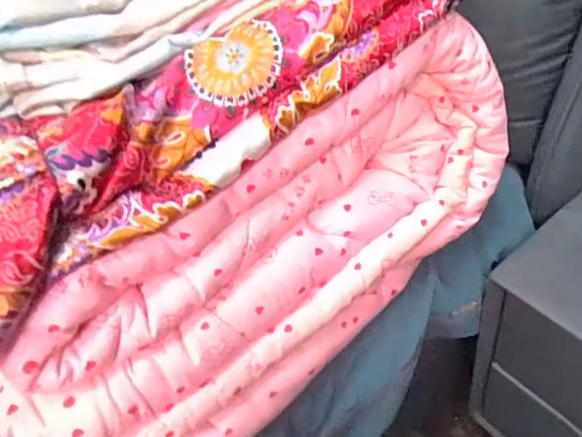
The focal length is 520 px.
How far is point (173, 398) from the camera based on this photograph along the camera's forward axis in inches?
15.88

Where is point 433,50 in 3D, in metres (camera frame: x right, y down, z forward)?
(0.119, -0.139, 0.419)

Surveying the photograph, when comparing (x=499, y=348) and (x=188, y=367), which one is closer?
(x=188, y=367)

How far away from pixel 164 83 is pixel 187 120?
1.10 inches

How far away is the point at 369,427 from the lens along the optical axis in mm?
540

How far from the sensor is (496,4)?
510 mm

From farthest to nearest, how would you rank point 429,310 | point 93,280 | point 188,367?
1. point 429,310
2. point 188,367
3. point 93,280

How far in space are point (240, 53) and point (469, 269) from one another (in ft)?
1.13

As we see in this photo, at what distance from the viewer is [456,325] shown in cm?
56.6

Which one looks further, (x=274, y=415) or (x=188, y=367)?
(x=274, y=415)

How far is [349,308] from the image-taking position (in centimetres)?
48.3

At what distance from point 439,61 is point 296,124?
14.6 centimetres

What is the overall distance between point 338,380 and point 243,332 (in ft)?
0.45

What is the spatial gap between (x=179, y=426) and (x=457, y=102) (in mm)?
360

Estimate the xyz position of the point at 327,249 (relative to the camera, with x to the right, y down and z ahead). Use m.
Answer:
(0.032, 0.026, 0.448)

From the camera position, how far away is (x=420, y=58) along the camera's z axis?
417 mm

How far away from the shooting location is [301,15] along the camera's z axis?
1.239 feet

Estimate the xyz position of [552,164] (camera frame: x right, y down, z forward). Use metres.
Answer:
(0.295, -0.061, 0.557)

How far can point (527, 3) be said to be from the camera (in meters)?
0.50

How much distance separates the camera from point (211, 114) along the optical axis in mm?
363

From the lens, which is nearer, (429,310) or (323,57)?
(323,57)

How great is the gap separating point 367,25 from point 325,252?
187 mm

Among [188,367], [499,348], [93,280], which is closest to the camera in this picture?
[93,280]
